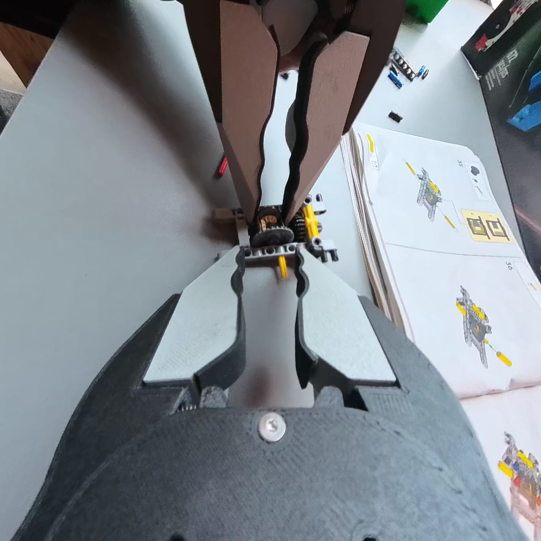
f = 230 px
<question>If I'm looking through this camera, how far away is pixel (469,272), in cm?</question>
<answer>21</answer>
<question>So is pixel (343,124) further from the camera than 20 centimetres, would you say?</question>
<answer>Nope.</answer>
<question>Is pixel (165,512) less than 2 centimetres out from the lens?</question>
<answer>Nope.</answer>
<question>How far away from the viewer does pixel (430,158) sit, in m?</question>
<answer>0.26</answer>
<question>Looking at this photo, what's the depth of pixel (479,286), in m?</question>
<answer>0.21</answer>
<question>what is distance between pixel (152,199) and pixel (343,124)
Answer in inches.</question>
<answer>5</answer>
